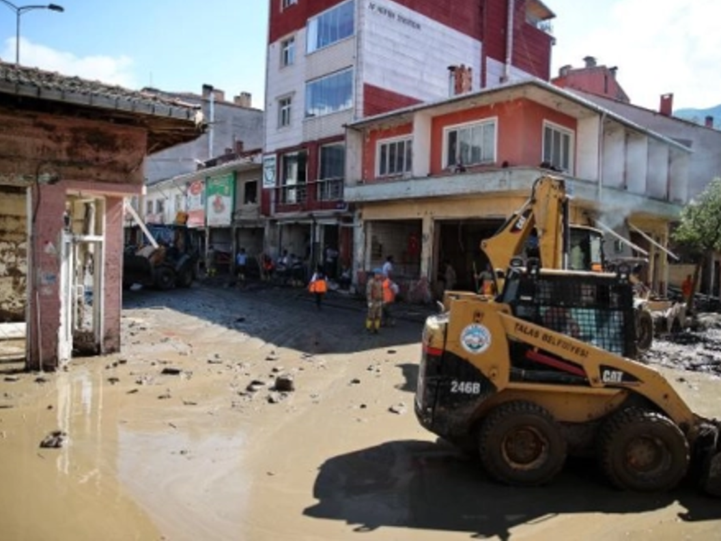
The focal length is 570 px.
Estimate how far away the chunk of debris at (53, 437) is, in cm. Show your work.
Edge pixels: (40, 441), (65, 441)
Physical size: about 25.1 cm
Size in pixels = 65 - 40 = 25 px
Distance = focal length * physical size / size in pixels = 570 * 25.1 / 25 = 572.3 cm
